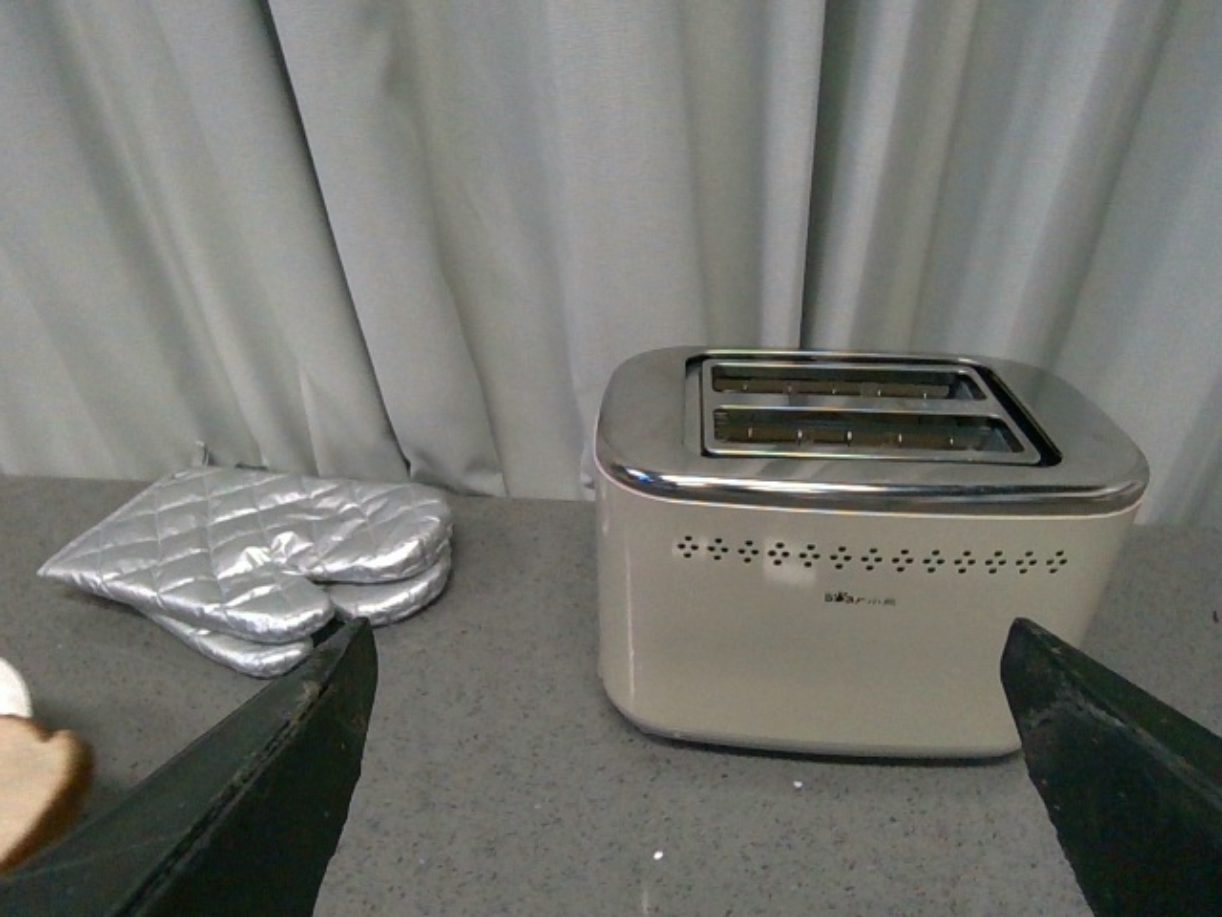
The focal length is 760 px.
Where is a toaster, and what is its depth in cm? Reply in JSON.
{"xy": [860, 554], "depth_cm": 33.0}
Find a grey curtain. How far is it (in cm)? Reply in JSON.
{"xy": [478, 230], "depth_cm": 54.1}
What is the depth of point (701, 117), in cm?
48.6
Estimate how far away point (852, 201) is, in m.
0.52
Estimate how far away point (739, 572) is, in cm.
34.2
